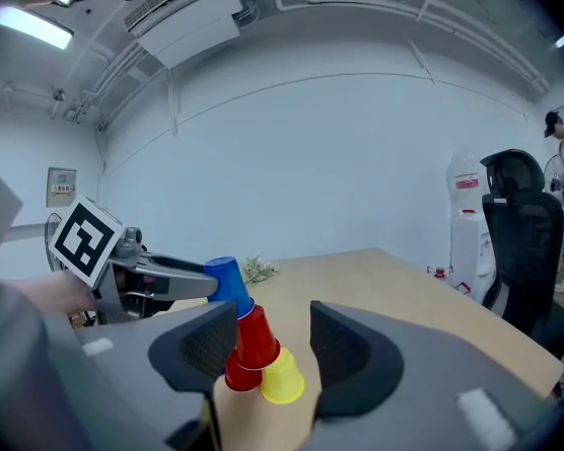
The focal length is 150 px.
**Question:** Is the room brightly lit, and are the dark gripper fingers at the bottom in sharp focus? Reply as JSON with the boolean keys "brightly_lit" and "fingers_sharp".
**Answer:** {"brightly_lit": true, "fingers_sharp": false}

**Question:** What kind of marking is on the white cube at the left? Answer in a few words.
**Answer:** A black-and-white square fiducial marker

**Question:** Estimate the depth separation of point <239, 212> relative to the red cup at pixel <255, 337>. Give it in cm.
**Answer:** about 97.7 cm

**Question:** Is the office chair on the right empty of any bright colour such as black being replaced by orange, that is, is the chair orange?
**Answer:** No, the chair is black.

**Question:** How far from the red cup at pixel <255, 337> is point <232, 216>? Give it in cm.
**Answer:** about 107.4 cm

